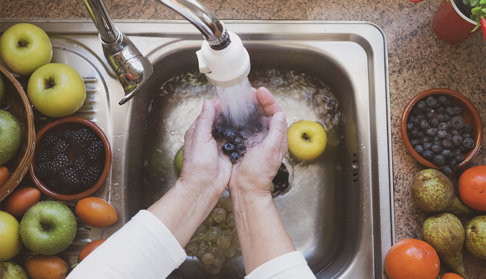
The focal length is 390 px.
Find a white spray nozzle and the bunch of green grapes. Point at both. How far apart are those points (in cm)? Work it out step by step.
White spray nozzle: at (224, 62), depth ~ 38.8 cm
Bunch of green grapes: at (215, 238), depth ~ 62.3 cm
Gap in the image plane ~ 23.4 cm
Depth gap = 62.3 - 38.8 = 23.5 cm
Distance = sqrt(gap in the image plane**2 + depth gap**2) = sqrt(23.4**2 + 23.5**2) = 33.2 cm
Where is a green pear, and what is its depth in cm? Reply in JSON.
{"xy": [436, 194], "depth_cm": 53.6}
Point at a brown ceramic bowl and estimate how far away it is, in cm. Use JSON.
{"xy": [74, 127], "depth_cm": 58.6}
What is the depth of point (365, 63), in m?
0.614
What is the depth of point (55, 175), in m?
0.553
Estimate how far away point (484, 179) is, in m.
0.530
